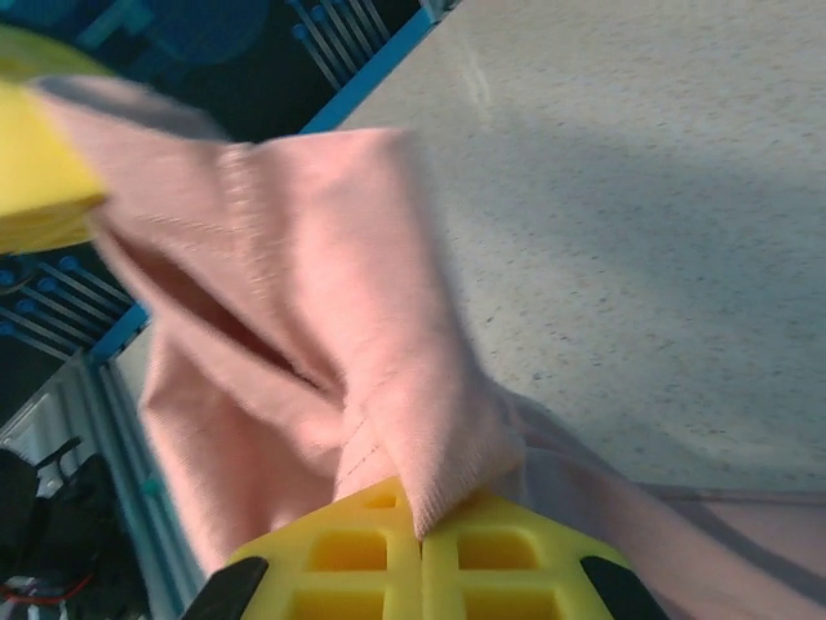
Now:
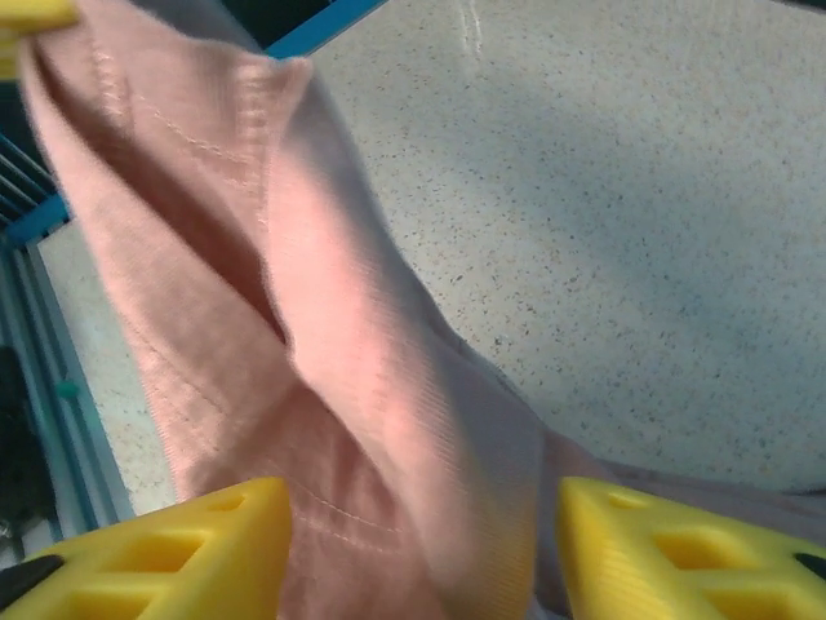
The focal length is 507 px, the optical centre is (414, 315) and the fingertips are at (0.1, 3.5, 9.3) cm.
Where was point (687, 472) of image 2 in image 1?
[761, 484]
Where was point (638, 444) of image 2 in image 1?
[701, 461]
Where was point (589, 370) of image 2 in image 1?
[635, 390]
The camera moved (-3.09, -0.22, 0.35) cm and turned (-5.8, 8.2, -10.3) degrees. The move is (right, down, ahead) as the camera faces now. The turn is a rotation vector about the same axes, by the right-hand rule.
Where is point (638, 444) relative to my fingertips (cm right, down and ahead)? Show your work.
Match in image 1: (701, 461)
Lens distortion: small
With the camera's turn undone = (701, 461) rotated by (5.8, -8.2, 10.3) degrees = (583, 438)
Parallax in x = 583 - 638 = -55 px
Pixels from centre = 583 - 414 = 169 px
Depth = (focal length * move right - pixels from centre * move ahead) / parallax = (507 * (-3.09) - 169 * 0.35) / (-55) = (-1566.63 - 59.15) / (-55) = -1625.78 / (-55) = 29.6 cm
Right of the camera = (x - centre x) * depth / focal length = (638 - 414) * 29.6 / 507 = 13.1 cm
Down from the camera = (y - centre y) * depth / focal length = (444 - 315) * 29.6 / 507 = 7.5 cm
From the fingertips = (right, down, depth) - fingertips = (13.1, 7.5, 29.6) - (0.1, 3.5, 9.3) = (13.0, 4.0, 20.3) cm
Is that point where the fingertips would close? no
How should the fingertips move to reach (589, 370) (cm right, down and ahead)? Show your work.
Match in image 1: (635, 390)
Lens distortion: small
With the camera's turn undone = (635, 390) rotated by (5.8, -8.2, 10.3) degrees = (540, 366)
Parallax in x = 540 - 589 = -49 px
Pixels from centre = 540 - 414 = 126 px
Depth = (focal length * move right - pixels from centre * move ahead) / parallax = (507 * (-3.09) - 126 * 0.35) / (-49) = (-1566.63 - 44.1) / (-49) = -1610.73 / (-49) = 32.9 cm
Right of the camera = (x - centre x) * depth / focal length = (589 - 414) * 32.9 / 507 = 11.4 cm
Down from the camera = (y - centre y) * depth / focal length = (370 - 315) * 32.9 / 507 = 3.6 cm
From the fingertips = (right, down, depth) - fingertips = (11.4, 3.6, 32.9) - (0.1, 3.5, 9.3) = (11.3, 0.1, 23.6) cm
Is that point where the fingertips would close? no
